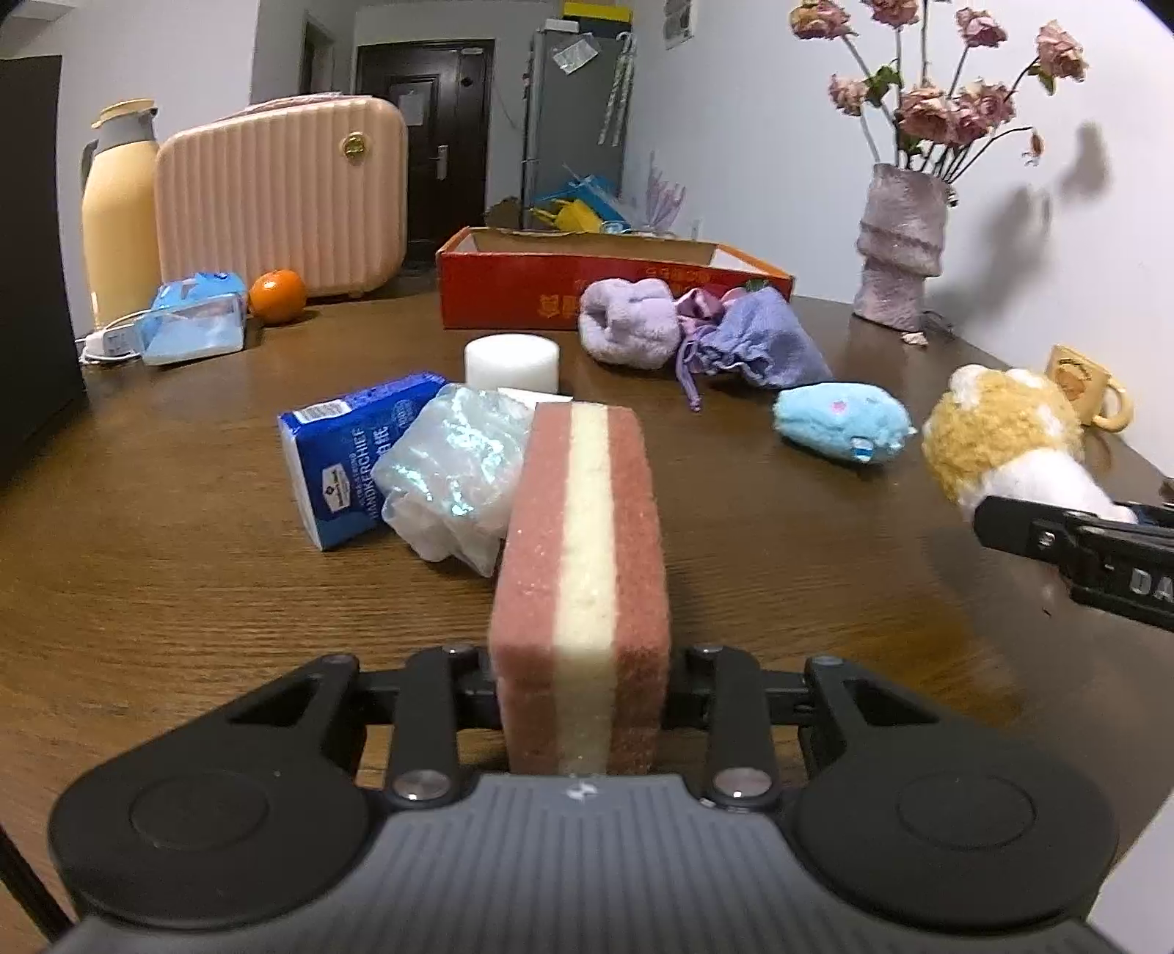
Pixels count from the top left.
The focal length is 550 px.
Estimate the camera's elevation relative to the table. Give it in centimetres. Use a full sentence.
The camera is 14.2 centimeters above the table.

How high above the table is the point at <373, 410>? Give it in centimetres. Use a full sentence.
The point at <373, 410> is 5.2 centimeters above the table.

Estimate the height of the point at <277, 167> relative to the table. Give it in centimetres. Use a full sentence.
The point at <277, 167> is 16.2 centimeters above the table.

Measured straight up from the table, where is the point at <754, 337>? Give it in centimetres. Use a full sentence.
Measured up from the table, the point at <754, 337> is at 4.0 centimeters.

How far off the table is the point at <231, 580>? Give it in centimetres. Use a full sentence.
Relative to the table, the height of the point at <231, 580> is 0.0 centimeters.

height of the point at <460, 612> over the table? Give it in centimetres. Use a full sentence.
The point at <460, 612> is 0.0 centimeters above the table.

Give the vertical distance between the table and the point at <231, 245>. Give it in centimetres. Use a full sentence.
Relative to the table, the height of the point at <231, 245> is 8.1 centimeters.

